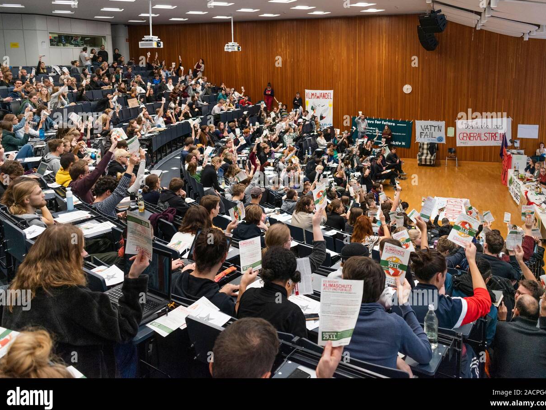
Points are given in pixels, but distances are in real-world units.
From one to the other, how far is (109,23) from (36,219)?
2258 cm

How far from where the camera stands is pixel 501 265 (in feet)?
18.9

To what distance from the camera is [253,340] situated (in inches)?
82.8

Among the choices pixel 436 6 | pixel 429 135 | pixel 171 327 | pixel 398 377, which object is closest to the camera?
pixel 398 377

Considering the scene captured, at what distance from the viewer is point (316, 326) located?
3.54 metres

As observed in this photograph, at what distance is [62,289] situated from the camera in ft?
8.80

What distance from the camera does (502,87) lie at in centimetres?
2005

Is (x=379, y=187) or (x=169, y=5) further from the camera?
(x=169, y=5)

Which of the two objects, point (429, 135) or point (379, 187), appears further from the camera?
point (429, 135)

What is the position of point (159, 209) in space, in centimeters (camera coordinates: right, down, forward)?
(-148, 6, 666)

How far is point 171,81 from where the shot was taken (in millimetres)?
20235

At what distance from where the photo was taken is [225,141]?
1349 centimetres

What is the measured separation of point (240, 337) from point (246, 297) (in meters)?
1.20

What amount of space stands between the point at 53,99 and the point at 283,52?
1295 centimetres

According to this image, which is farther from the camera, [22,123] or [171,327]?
[22,123]

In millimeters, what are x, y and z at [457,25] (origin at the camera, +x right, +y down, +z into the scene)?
(7325, -7118, 20003)

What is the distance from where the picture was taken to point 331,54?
22.5m

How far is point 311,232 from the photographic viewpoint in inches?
280

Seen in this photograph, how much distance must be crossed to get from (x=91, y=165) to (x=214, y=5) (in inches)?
412

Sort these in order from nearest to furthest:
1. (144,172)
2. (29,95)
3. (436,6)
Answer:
(144,172) < (29,95) < (436,6)

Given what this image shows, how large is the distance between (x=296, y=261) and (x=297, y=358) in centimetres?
99

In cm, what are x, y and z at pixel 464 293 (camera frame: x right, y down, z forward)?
(174, 81, 462)

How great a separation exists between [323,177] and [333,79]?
36.0 ft
